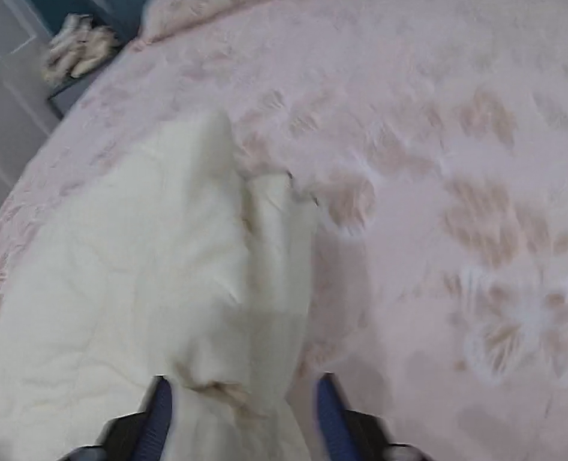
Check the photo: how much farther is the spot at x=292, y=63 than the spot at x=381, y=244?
0.313 meters farther.
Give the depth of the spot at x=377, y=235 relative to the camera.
The camera is 0.306 meters from the spot at x=377, y=235.
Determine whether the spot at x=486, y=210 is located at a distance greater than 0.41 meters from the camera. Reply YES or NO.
NO
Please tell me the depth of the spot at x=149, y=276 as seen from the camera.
The camera is 0.193 meters from the spot at x=149, y=276.
